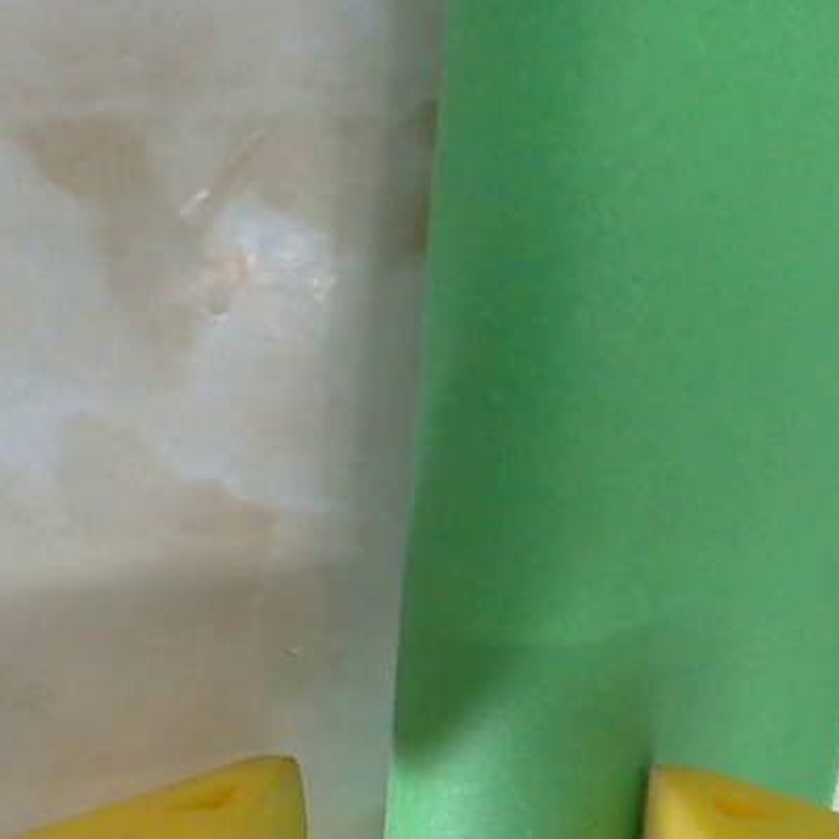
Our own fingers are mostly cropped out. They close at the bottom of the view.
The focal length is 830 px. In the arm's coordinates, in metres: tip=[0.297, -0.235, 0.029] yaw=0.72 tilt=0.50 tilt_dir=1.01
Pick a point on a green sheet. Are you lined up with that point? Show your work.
Green sheet: at (712, 203)
Spot straight below the gripper: (474, 803)
Gap right in the image ≈ 0.025 m
Gap up in the image ≈ 0.065 m
Image right, in the arm's axes = (cos(yaw), sin(yaw)) = (cos(0.72), sin(0.72)) = (0.752, 0.659)
Image up, in the arm's axes = (-sin(yaw), cos(yaw)) = (-0.659, 0.752)
Move = gap right × image right + gap up × image up = 0.025 × (0.752, 0.659) + 0.065 × (-0.659, 0.752) = (-0.024, 0.065) m
New position = tip + move = (0.297, -0.235) + (-0.024, 0.065) = (0.273, -0.170) m
Length of the move = √((-0.024)² + 0.065²) = 0.069 m
Lined up (within 0.02 m)? 0.069 ≥ 0.02, so no
